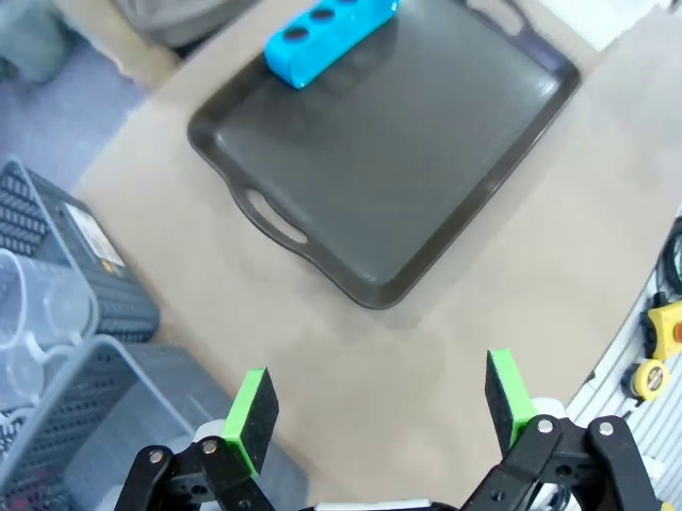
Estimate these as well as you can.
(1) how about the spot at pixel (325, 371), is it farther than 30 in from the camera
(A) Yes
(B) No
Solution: (B) No
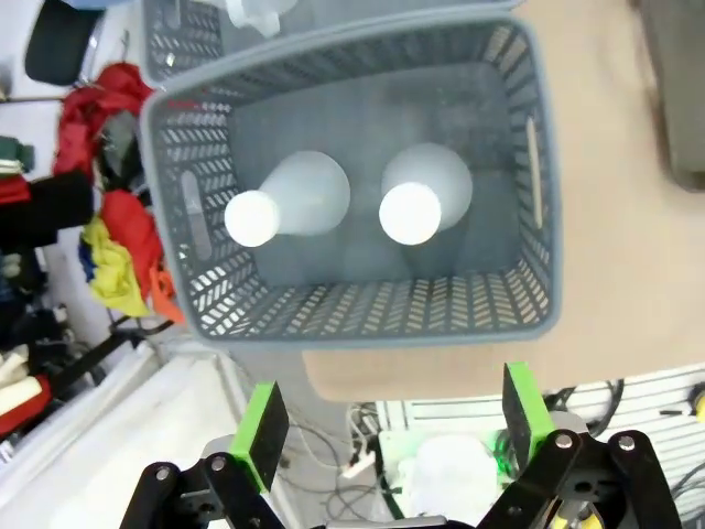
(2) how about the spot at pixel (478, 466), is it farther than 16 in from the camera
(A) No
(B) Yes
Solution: (B) Yes
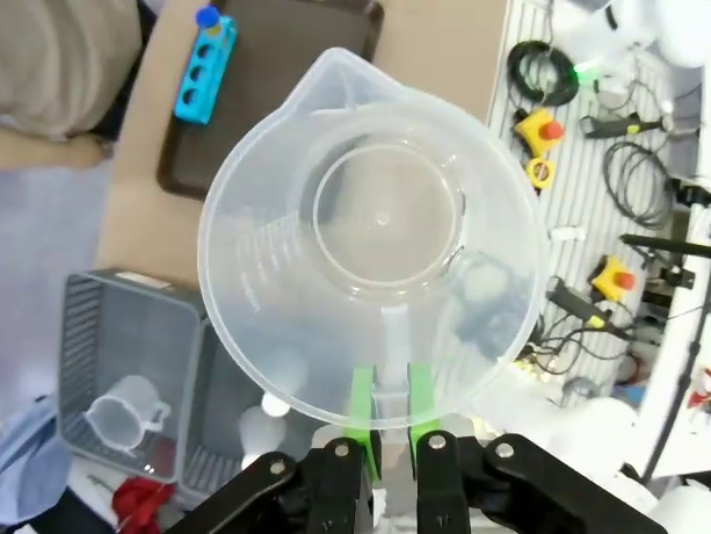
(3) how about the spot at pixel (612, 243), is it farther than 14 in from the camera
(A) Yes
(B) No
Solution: (A) Yes
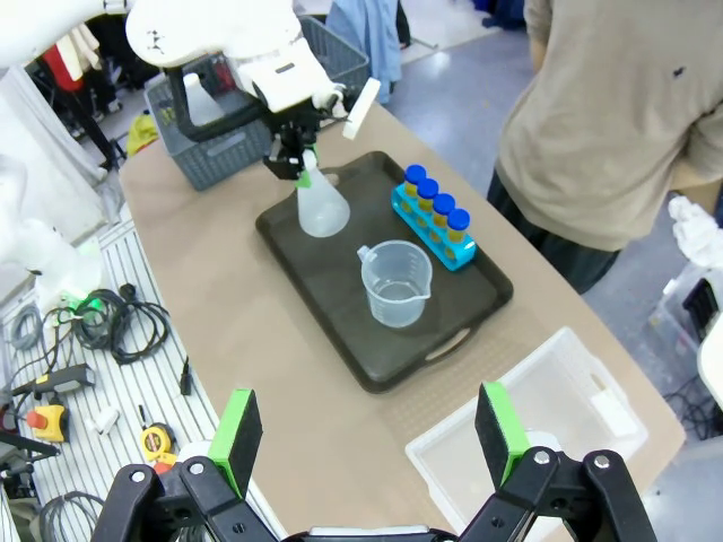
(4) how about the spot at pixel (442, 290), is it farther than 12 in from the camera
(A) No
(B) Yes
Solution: (B) Yes
